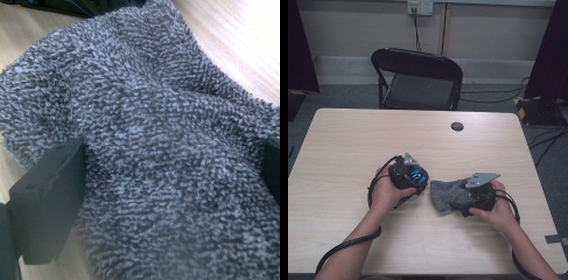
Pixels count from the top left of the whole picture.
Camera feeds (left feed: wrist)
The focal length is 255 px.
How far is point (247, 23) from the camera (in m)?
0.167
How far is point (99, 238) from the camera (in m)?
0.077
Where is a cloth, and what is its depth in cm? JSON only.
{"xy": [174, 163], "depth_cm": 8.4}
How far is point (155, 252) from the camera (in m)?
0.073
